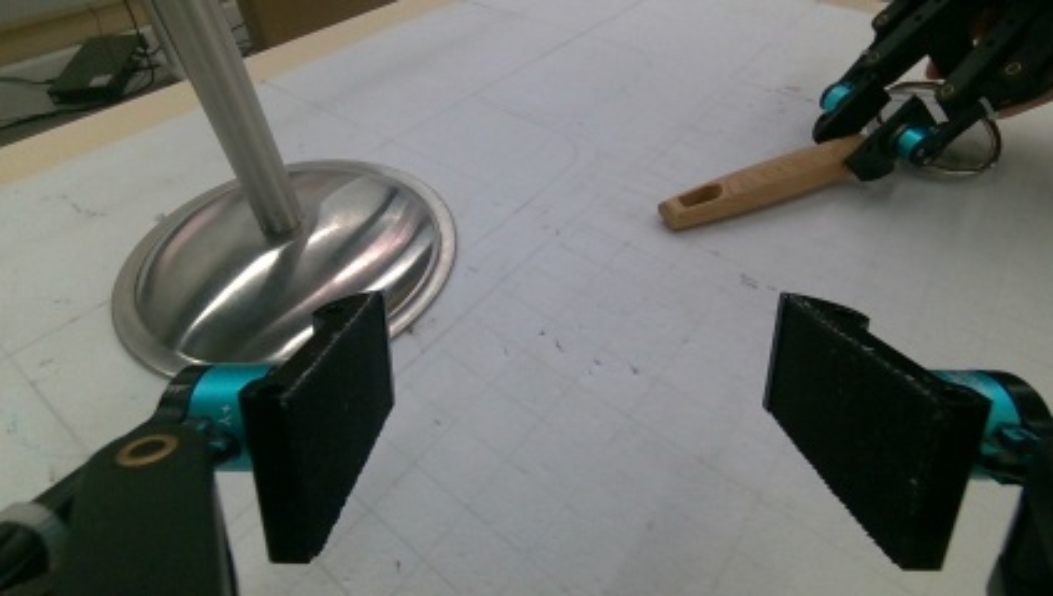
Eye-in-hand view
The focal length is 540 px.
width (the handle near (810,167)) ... 2 cm.
